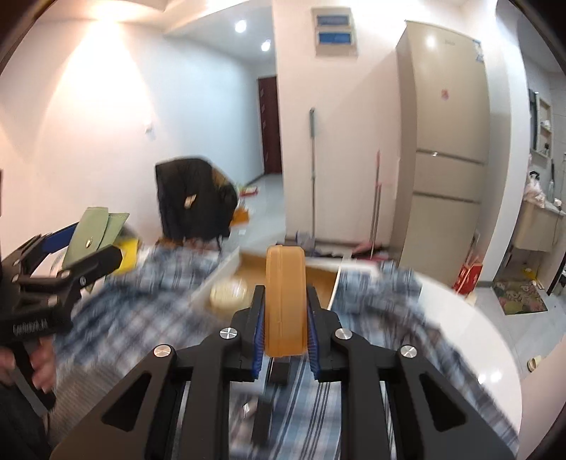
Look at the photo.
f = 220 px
From where the camera is, is pixel (x=350, y=150) the more distant one compared to the striped tabletop at (x=311, y=400)? Yep
What's the distance from my viewpoint to pixel (x=466, y=220) in centimetres? 101.1 cm
Work out how far the striped tabletop at (x=311, y=400) is from pixel (x=466, y=220). (Unit: centimetres) 140.9 cm
How far away does pixel (x=351, y=89) sit from the point where this was shot in centimetres? 129.1 cm
